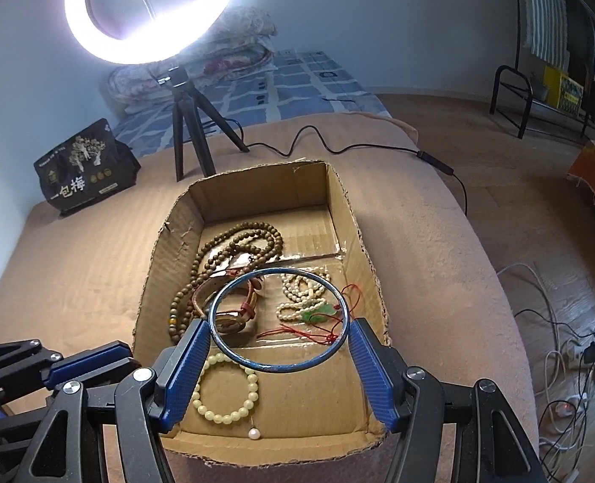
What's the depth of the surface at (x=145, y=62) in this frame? Its depth is about 23.7 centimeters.
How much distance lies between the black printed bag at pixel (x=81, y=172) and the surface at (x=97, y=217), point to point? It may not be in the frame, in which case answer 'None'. roughly 11.0 centimeters
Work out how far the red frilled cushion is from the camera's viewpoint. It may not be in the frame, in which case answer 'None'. None
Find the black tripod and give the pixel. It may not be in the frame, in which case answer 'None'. (x=196, y=131)
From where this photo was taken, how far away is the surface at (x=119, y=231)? It's roughly 34.3 centimeters from the lens.
